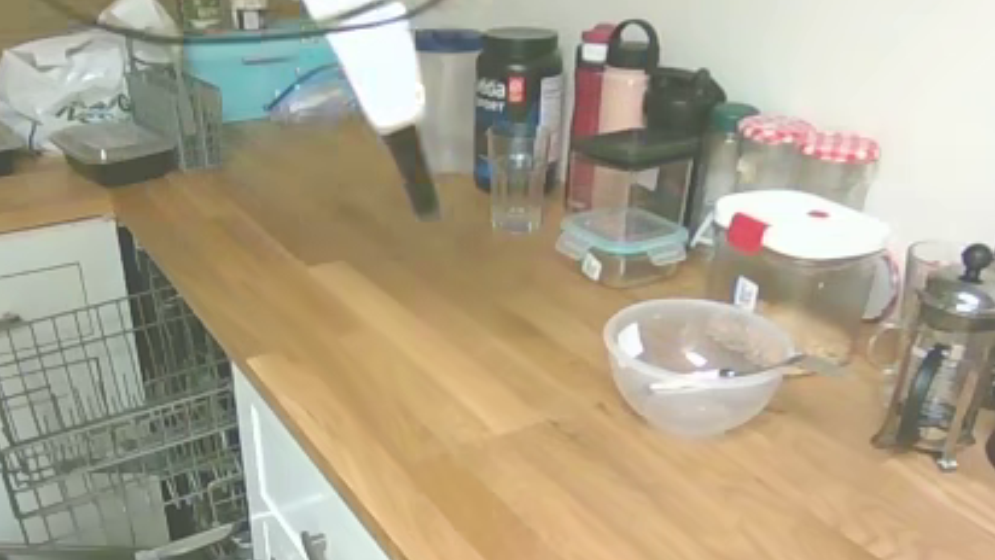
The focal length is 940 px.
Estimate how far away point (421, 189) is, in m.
0.71
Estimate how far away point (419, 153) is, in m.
0.68
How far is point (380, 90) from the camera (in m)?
0.60
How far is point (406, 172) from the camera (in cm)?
69.4
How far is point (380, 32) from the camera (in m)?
0.59
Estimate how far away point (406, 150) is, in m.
0.68
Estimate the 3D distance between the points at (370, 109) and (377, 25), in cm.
5.2
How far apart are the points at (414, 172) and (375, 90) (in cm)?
10.1
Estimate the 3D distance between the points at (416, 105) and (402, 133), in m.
0.05
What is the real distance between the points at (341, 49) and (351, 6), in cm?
2.6
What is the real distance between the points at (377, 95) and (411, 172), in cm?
9.8
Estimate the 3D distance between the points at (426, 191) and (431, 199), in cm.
0.9
